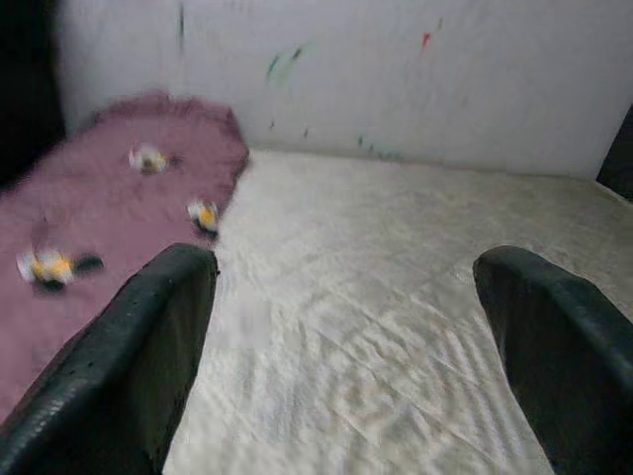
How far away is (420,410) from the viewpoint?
1.774ft

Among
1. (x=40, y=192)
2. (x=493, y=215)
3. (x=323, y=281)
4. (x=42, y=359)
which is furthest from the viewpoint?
(x=493, y=215)

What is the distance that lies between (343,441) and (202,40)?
44.65 inches

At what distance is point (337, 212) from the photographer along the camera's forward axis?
100.0 cm

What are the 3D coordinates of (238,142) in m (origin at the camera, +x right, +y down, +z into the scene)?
(-0.227, -0.265, 1.175)

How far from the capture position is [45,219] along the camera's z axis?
80.8cm

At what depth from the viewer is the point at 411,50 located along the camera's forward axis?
1.21m

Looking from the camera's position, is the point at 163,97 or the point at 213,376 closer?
the point at 213,376

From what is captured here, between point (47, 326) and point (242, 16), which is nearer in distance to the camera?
point (47, 326)

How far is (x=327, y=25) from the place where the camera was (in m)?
1.17

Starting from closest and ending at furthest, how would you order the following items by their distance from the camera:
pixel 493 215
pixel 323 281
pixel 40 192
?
pixel 323 281 → pixel 40 192 → pixel 493 215

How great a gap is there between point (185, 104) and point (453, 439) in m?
1.13

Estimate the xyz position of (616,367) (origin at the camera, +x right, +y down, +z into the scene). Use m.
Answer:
(0.045, 0.020, 0.061)

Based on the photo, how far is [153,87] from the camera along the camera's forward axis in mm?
1241

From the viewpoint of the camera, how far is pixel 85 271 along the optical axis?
687mm

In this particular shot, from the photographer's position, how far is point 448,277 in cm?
81.3

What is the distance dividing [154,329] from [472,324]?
71.4 centimetres

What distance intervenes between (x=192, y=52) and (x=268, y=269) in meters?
0.79

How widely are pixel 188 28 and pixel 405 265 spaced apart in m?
0.92

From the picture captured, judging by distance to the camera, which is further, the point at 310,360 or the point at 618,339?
the point at 310,360

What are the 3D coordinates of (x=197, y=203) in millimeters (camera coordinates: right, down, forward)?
(-262, -65, 885)

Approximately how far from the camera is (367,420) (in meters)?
0.52

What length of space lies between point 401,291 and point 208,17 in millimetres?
953
